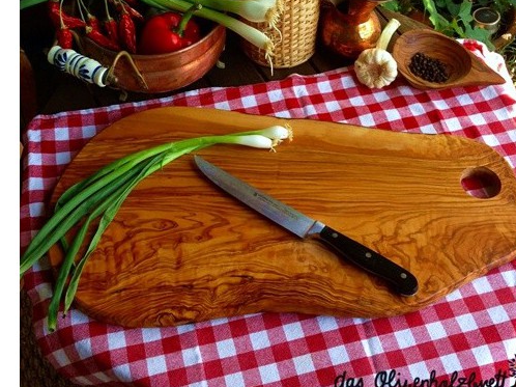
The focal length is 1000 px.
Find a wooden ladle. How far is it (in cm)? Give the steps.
Pixel: (446, 55)
Opposite edges: (389, 43), (505, 81)
Apparent size = √((505 − 389)² + (81 − 43)²) = 122 px
Actual size ≈ 15.7 cm
Distance from the camera = focal length × actual size ÷ apparent size = 1000 × 15.7 ÷ 122 = 128.7 cm
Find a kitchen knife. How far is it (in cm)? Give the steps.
Pixel: (311, 228)
Opposite edges: (195, 162), (417, 288)
Apparent size = √((417 − 195)² + (288 − 162)²) = 255 px
Actual size ≈ 27.6 cm
Distance from the camera = focal length × actual size ÷ apparent size = 1000 × 27.6 ÷ 255 = 108.2 cm
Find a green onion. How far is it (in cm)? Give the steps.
Pixel: (109, 202)
Opposite edges: (20, 271), (281, 126)
Apparent size = √((281 − 20)² + (271 − 126)²) = 299 px
Actual size ≈ 32.7 cm
Distance from the camera = focal length × actual size ÷ apparent size = 1000 × 32.7 ÷ 299 = 109.4 cm
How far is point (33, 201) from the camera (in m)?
1.139
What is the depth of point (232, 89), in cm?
126.8
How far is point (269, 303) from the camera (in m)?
1.054
